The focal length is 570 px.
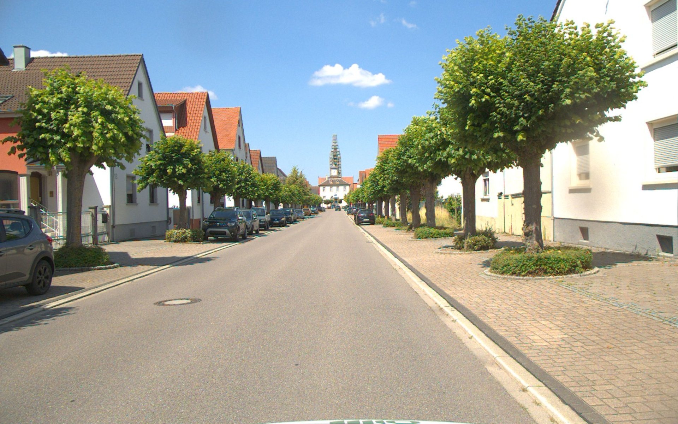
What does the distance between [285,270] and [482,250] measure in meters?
6.66

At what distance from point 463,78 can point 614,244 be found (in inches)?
293

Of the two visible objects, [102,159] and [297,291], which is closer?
[297,291]

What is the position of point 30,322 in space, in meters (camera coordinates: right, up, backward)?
(-4.52, -1.57, -8.22)

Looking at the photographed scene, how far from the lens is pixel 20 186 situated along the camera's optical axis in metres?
24.9

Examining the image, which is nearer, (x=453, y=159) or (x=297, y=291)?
(x=297, y=291)

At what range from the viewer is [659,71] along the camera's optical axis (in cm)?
1329

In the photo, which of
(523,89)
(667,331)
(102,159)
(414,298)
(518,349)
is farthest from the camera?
(102,159)

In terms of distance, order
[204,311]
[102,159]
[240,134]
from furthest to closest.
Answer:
[240,134] → [102,159] → [204,311]

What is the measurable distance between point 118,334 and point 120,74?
25843 millimetres

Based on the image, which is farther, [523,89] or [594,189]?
[594,189]

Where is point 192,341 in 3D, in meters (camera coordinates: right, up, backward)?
(-1.74, -1.44, -6.52)

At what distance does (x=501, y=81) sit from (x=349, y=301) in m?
5.16

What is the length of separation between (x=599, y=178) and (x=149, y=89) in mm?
24836

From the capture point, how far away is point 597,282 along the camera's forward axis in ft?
33.4

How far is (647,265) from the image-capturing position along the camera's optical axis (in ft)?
38.7

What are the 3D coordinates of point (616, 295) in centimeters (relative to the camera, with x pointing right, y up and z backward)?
(419, -127, -879)

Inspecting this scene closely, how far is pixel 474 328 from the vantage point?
7.14 metres

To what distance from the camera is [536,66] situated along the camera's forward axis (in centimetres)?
1043

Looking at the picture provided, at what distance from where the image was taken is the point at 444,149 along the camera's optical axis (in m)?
17.5

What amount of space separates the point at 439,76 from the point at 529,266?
4.28m

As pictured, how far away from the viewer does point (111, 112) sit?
50.8 ft

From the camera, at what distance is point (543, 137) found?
1127 centimetres
